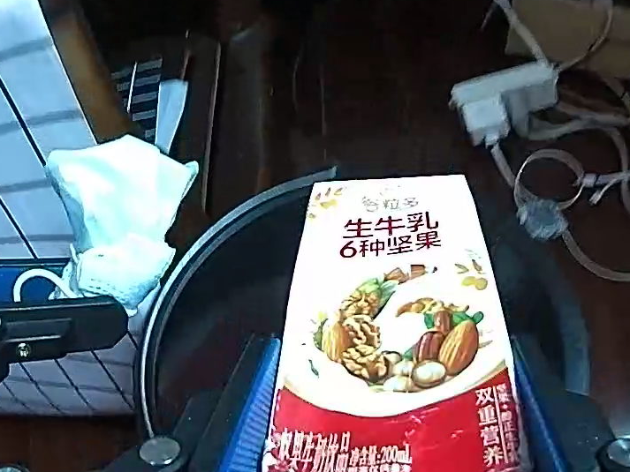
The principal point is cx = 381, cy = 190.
Operator: Could you estimate the x, y, z coordinates of the power strip relative to the camera? I'd like them in centimeters, and the axes are x right, y down, z forward.
Robot: (14.1, -13.6, 65.7)
Operator: Determine the vector, in centimeters, from the camera's origin to the mask, with components along x right, y down, z forward.
Robot: (-8.8, 0.3, 16.2)
